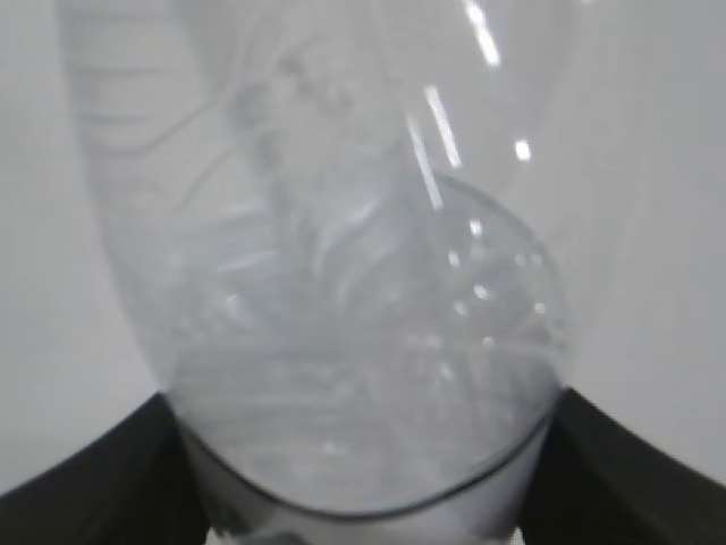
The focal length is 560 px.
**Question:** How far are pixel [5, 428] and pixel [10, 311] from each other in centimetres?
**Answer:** 5.4 centimeters

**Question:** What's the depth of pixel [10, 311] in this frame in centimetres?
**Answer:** 26.5 centimeters

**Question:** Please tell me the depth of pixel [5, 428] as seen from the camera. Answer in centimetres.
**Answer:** 26.0 centimeters

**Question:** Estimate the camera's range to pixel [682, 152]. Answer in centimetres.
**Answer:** 28.6 centimeters

